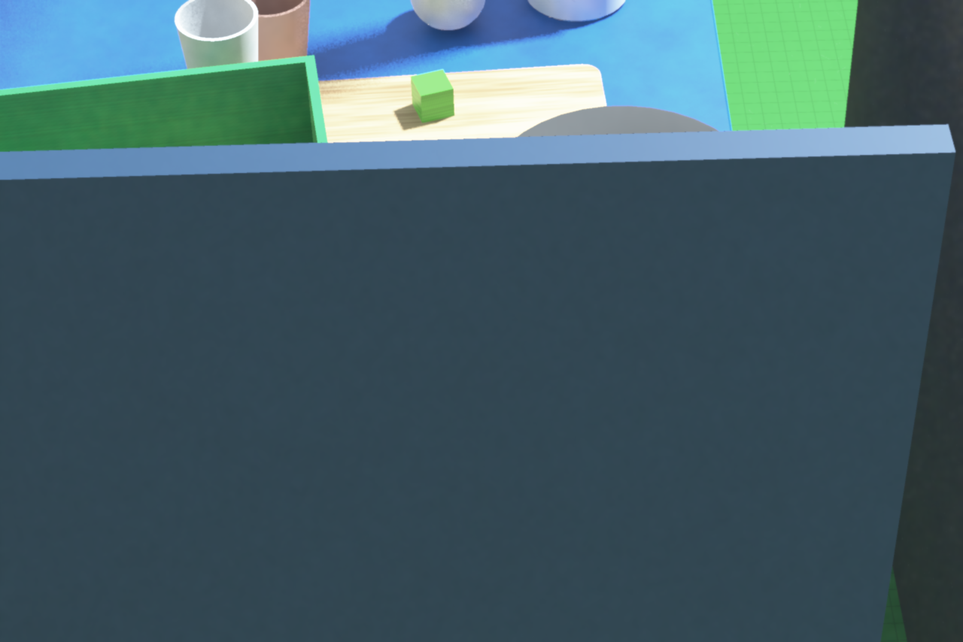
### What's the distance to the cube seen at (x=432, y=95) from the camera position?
1.83 m

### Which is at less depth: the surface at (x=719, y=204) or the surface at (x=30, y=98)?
the surface at (x=719, y=204)

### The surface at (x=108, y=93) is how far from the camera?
1.70 m

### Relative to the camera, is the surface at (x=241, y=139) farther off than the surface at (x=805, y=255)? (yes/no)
yes

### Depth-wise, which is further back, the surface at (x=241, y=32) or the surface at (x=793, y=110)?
the surface at (x=793, y=110)

